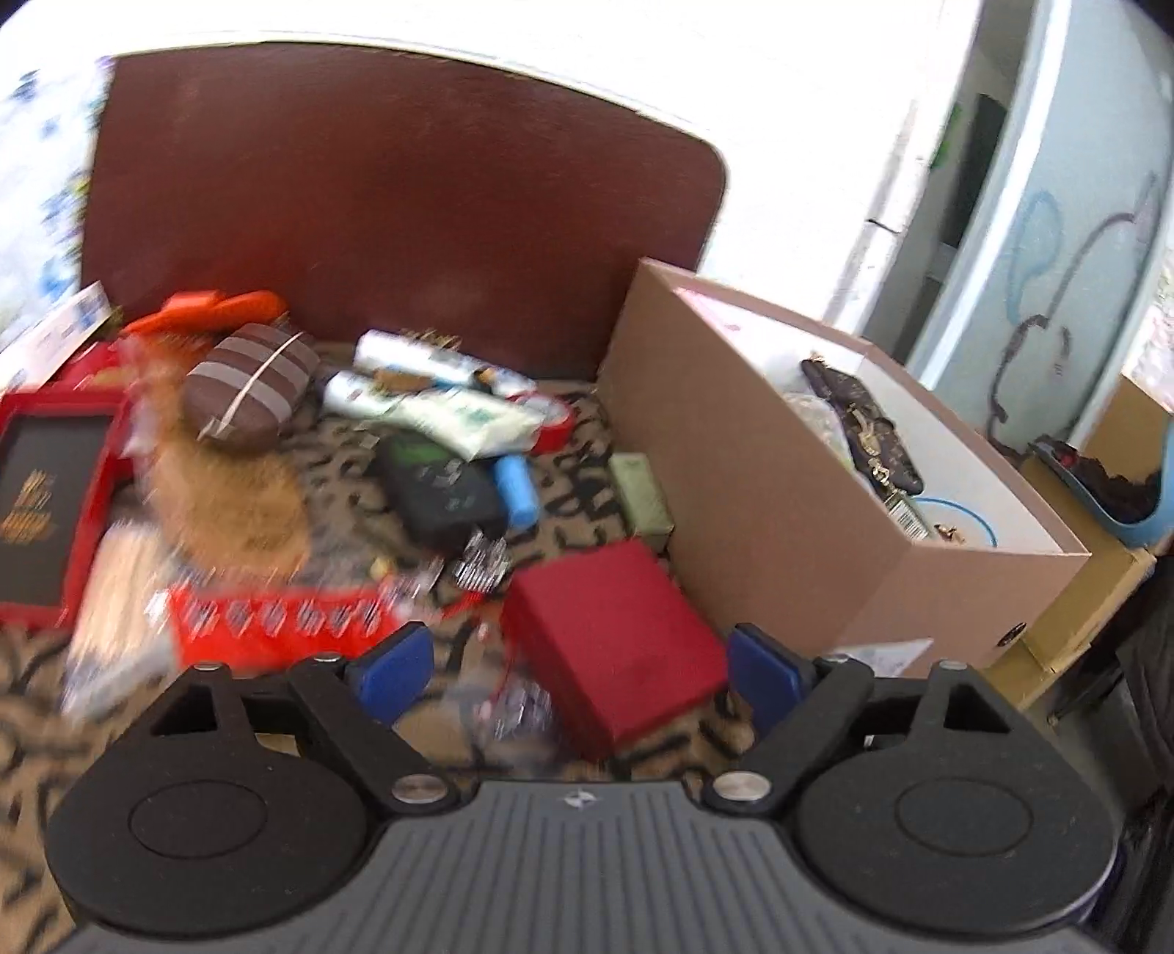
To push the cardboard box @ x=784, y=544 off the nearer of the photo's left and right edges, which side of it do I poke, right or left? left
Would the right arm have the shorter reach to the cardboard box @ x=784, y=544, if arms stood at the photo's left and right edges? yes
